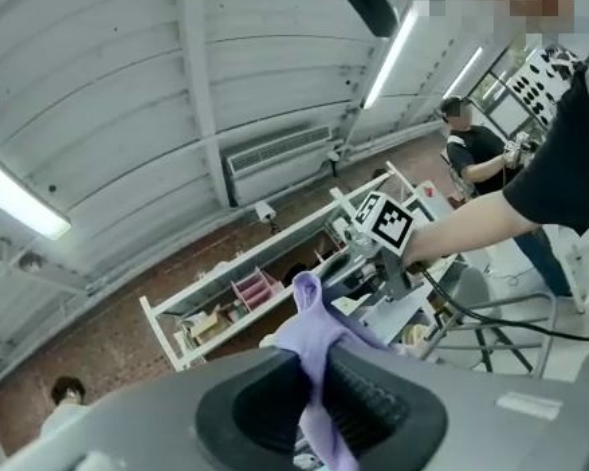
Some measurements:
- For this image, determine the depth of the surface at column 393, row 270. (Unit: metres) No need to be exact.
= 0.28
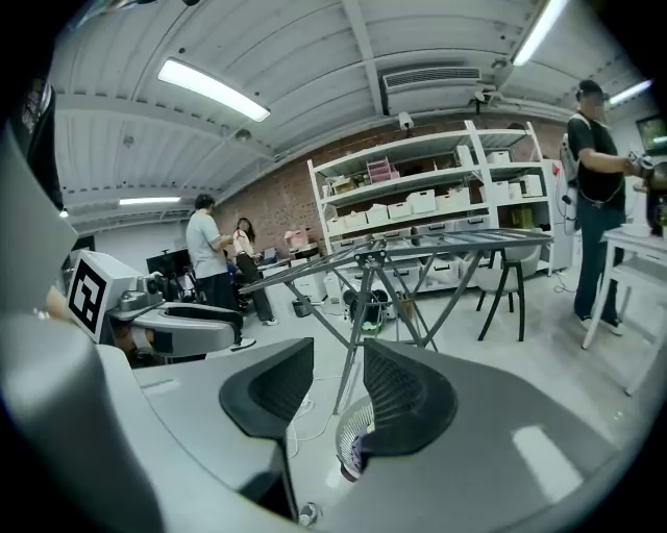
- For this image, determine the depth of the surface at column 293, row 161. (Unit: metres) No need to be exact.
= 2.49
